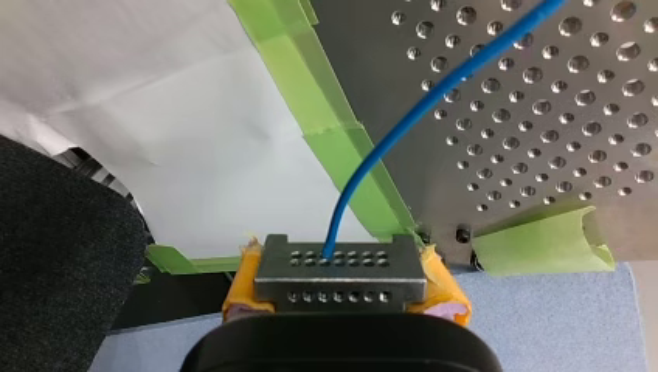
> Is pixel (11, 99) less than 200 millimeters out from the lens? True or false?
false
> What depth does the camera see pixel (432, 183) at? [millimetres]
307
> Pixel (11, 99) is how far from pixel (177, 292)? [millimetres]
372
